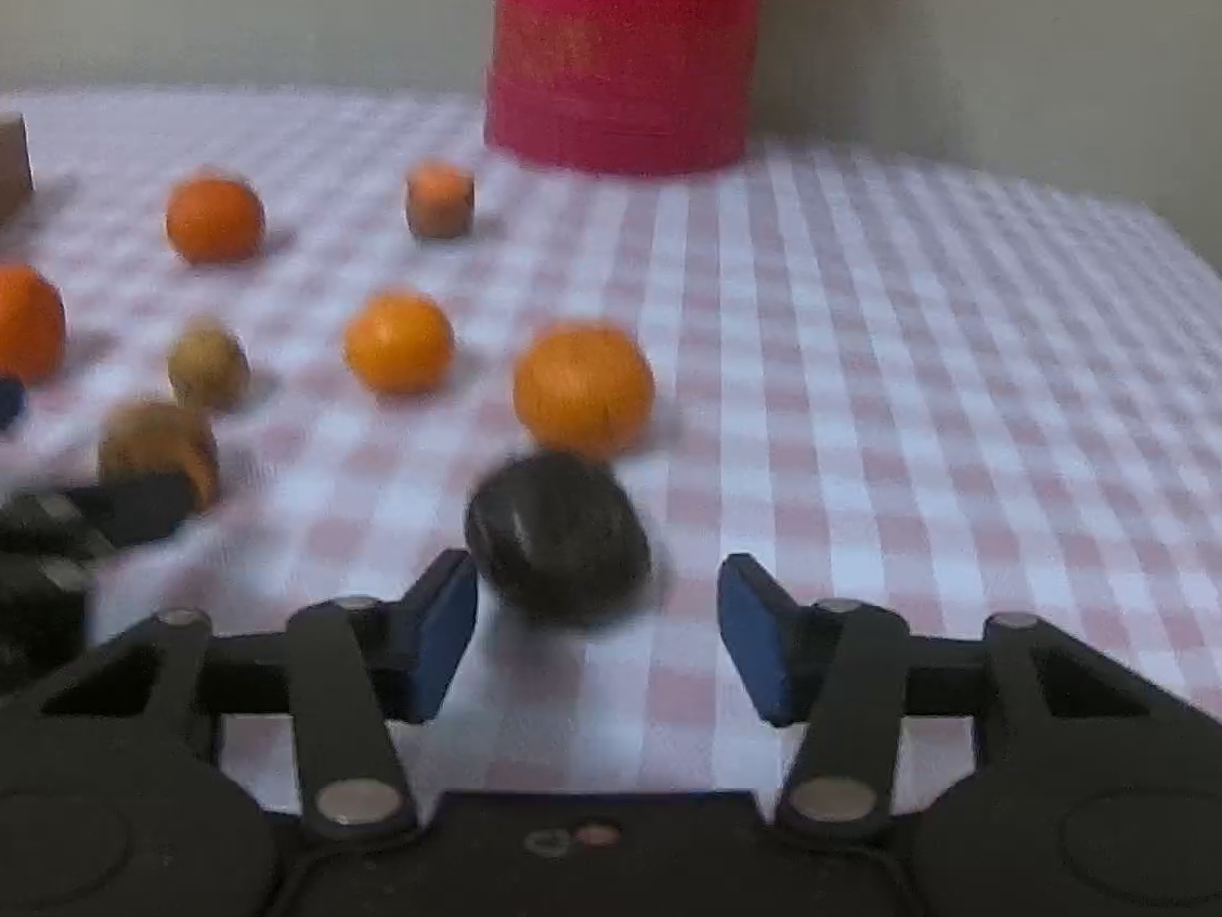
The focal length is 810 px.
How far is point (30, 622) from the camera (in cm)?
9.6
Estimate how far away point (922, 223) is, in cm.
40.9
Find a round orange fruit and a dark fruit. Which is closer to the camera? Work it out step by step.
Round orange fruit: pixel (585, 384), depth ~ 21.3 cm
Dark fruit: pixel (555, 531), depth ~ 17.1 cm
Comparison: 17.1 < 21.3
Closer to the camera: dark fruit
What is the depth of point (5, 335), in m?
0.211
